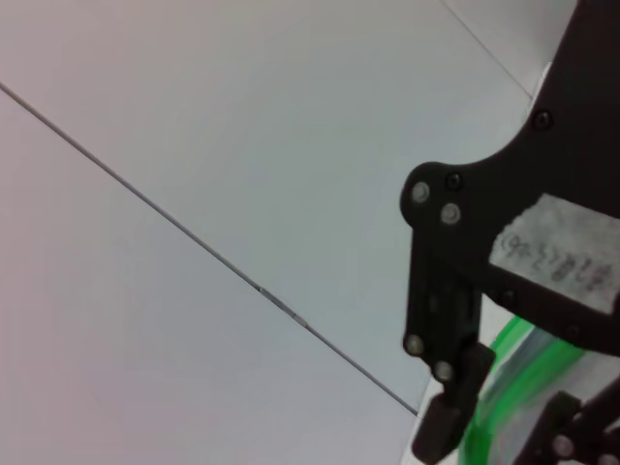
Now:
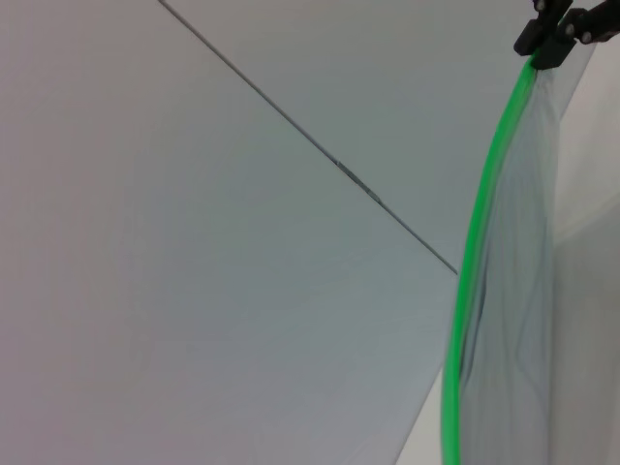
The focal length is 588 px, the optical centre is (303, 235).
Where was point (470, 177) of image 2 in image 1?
[401, 292]
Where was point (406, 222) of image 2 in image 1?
[337, 347]
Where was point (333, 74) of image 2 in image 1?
[252, 195]
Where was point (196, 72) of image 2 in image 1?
[98, 205]
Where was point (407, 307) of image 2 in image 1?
[343, 443]
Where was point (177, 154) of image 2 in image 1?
[76, 298]
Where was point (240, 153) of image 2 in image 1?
[150, 290]
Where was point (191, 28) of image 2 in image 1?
[92, 159]
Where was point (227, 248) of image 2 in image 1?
[135, 401]
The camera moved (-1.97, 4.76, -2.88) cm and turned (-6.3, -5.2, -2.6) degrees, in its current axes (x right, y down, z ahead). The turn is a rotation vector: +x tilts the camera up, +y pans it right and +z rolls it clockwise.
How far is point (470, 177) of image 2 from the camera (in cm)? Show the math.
Match in image 1: (401, 292)
Lens distortion: small
With the camera's turn undone = (401, 292) rotated by (6.3, 5.2, 2.6) degrees = (455, 233)
Shift in y = 233 - 177 = 56 px
Pixels from centre = 233 - 235 = -2 px
Depth = (focal length * move down - pixels from centre * move ahead) / shift = (588 * 4.76 - (-2) * (-2.88)) / 56 = (2798.88 - 5.76) / 56 = 2793.12 / 56 = 49.9 cm
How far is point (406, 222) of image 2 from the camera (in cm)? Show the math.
Match in image 1: (337, 347)
Lens distortion: small
With the camera's turn undone = (337, 347) rotated by (6.3, 5.2, 2.6) degrees = (386, 284)
Shift in y = 284 - 222 = 62 px
Pixels from centre = 284 - 235 = 49 px
Depth = (focal length * move down - pixels from centre * move ahead) / shift = (588 * 4.76 - 49 * (-2.88)) / 62 = (2798.88 - (-141.12)) / 62 = 2940 / 62 = 47.4 cm
